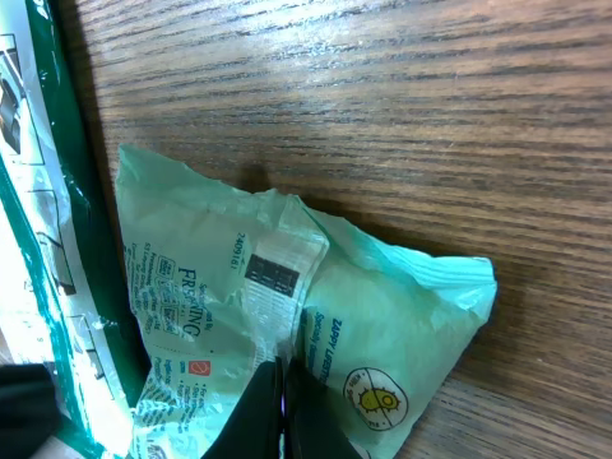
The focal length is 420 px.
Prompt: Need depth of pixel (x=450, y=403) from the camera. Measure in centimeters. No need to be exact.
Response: 9 cm

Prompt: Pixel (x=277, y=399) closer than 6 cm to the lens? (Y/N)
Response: N

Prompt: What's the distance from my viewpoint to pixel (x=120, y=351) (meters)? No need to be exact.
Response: 0.15 m

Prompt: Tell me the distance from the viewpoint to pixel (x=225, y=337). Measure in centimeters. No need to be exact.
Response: 9 cm

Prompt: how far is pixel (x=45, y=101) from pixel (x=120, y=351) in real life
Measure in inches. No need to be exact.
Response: 4 in

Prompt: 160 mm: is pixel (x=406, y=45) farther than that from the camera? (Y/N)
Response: N

